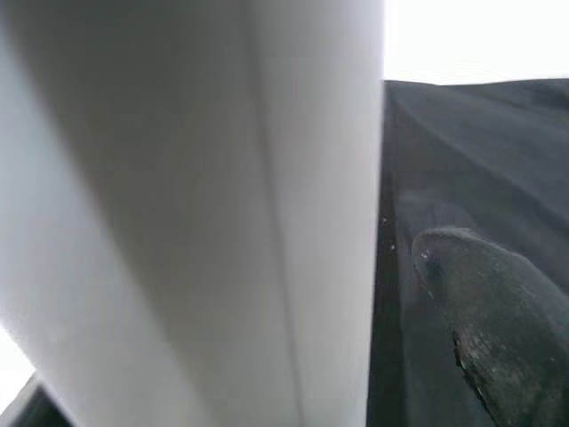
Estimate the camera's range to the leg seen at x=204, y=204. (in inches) 1.4
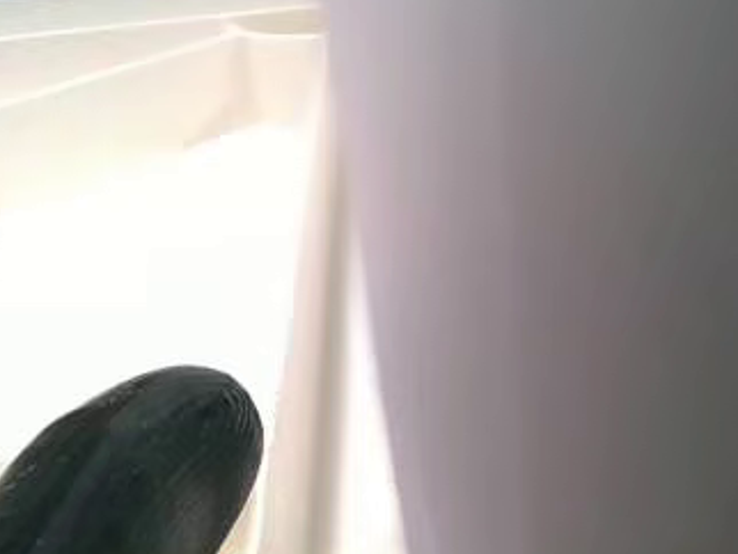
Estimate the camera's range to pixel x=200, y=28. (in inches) 11.8
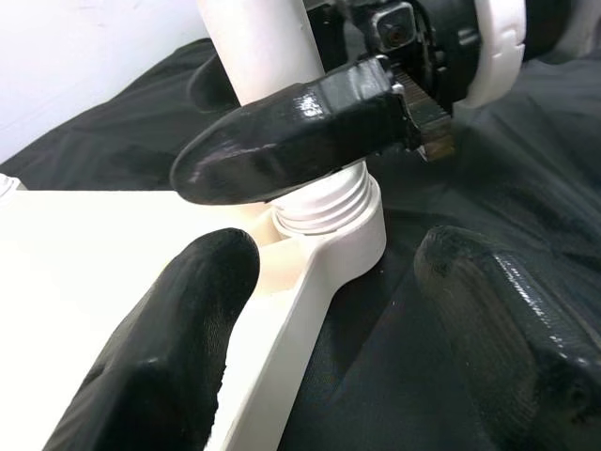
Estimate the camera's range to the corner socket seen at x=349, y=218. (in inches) 7.0
